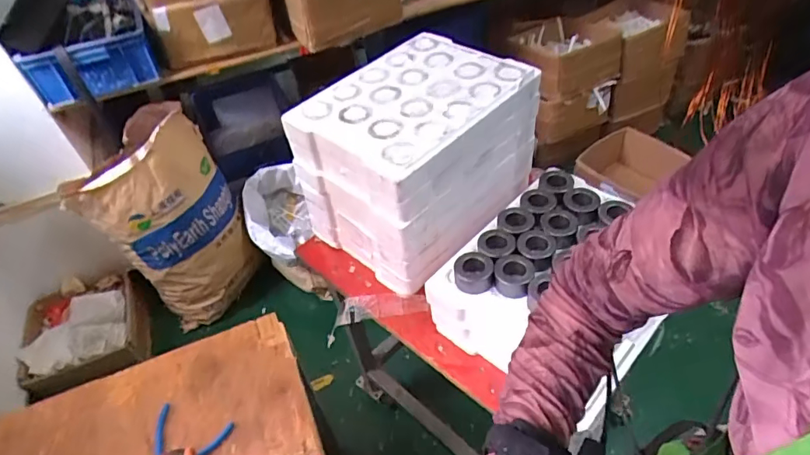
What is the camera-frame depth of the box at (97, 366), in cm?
154.7
